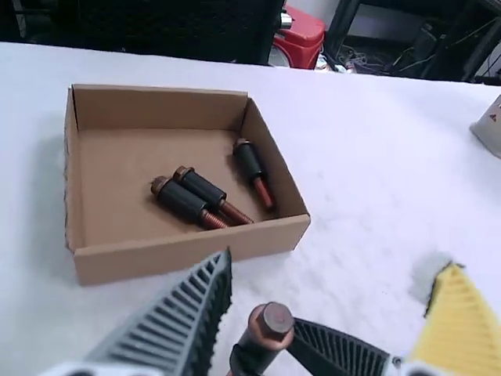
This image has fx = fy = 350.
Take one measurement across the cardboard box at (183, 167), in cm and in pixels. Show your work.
Real span ≈ 15.4 cm
Edge pixels: (66, 187), (278, 152)
Apparent span = √((278 − 66)² + (187 − 152)²) = 215 px
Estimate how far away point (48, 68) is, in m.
0.335
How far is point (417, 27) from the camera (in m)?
1.884
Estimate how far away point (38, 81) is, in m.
0.321
